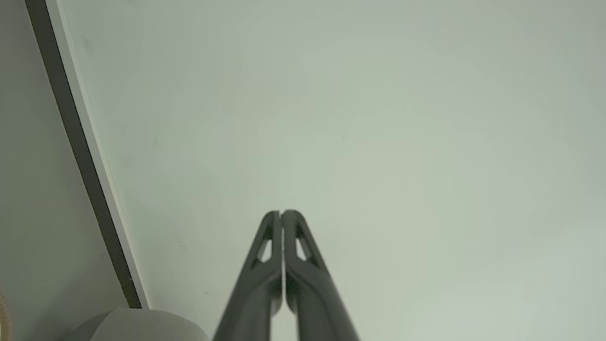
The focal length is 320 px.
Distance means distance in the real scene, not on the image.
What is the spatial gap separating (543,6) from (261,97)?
1.762 feet

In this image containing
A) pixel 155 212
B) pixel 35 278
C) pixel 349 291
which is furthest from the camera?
pixel 349 291

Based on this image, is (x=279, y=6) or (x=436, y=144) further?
(x=436, y=144)

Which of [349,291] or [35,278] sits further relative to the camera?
[349,291]

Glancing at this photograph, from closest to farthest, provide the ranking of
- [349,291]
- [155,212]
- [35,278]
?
[35,278], [155,212], [349,291]

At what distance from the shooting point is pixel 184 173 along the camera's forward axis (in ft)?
2.378

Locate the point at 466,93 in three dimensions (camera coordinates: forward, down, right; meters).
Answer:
(0.667, -0.154, 0.327)

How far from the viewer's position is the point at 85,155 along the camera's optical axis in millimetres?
686

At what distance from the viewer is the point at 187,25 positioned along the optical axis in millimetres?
591

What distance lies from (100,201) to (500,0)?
3.122 feet

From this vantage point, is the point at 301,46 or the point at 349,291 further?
the point at 349,291

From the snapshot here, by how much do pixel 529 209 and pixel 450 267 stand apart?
240 millimetres

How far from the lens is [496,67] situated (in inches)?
25.48

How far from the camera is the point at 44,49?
1.928ft

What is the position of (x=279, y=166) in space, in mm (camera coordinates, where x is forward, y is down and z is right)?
(725, -10, -54)

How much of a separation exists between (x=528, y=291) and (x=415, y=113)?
26.21 inches

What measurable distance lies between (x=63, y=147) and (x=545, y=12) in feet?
3.278

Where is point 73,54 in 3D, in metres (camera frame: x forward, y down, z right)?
(0.598, -0.234, -0.459)

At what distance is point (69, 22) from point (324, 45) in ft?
1.612

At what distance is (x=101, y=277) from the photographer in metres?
0.788

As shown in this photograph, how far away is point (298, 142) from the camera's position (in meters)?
0.701

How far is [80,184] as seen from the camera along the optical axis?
0.708 metres

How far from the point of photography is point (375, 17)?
60.3 cm
